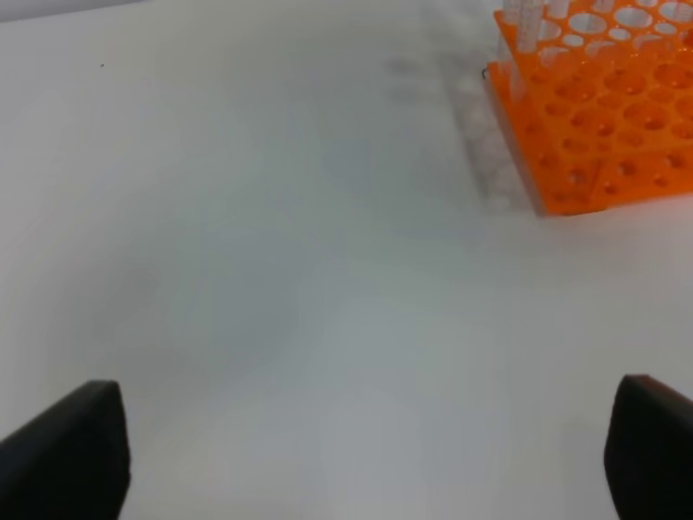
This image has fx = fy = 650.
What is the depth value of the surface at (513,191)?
45.0 cm
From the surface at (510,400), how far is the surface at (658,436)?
25.4 cm
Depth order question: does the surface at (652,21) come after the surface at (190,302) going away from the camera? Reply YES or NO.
YES
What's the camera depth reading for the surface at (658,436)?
10.6 cm
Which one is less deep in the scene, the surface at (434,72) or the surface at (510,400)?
the surface at (510,400)
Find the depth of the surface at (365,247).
41.9 cm
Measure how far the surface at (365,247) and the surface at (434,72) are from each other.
19.3 cm
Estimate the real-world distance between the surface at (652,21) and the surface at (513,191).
15.7 cm
